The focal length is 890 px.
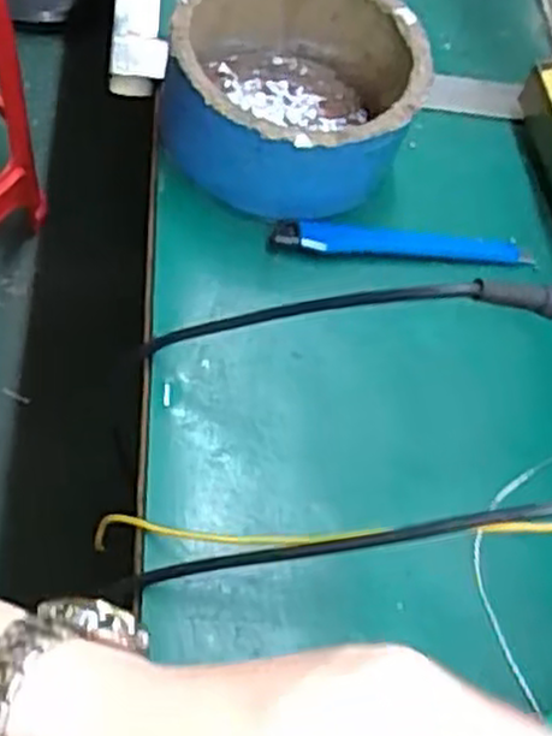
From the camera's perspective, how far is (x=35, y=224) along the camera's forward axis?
1.27 meters

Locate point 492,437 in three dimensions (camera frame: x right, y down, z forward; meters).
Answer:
(0.092, 0.029, 0.396)

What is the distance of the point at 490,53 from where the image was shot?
0.55 metres

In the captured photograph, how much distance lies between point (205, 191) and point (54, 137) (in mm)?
1047

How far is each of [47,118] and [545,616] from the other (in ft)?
4.10

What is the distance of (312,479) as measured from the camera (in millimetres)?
370

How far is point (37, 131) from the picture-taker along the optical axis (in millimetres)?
1396

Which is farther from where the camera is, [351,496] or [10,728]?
[351,496]

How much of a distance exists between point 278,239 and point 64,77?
1.18 m

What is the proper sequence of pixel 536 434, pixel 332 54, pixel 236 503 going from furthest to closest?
pixel 332 54, pixel 536 434, pixel 236 503

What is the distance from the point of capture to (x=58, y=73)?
4.832ft

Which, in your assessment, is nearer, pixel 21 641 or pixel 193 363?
pixel 21 641

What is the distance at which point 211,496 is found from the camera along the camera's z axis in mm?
358

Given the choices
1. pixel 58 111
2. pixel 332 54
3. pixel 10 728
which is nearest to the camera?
pixel 10 728

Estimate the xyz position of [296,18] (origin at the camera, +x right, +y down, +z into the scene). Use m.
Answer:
(0.011, -0.184, 0.464)

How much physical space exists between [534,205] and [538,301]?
0.558ft

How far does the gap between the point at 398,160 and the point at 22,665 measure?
33.7 centimetres

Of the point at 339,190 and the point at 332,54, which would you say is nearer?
the point at 339,190

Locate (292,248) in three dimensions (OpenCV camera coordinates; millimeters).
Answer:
(8, -57, 421)

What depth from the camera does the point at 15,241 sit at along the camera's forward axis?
1245mm

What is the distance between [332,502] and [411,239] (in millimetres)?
139

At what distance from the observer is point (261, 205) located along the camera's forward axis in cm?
42.3

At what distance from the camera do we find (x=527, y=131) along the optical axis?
49.5cm
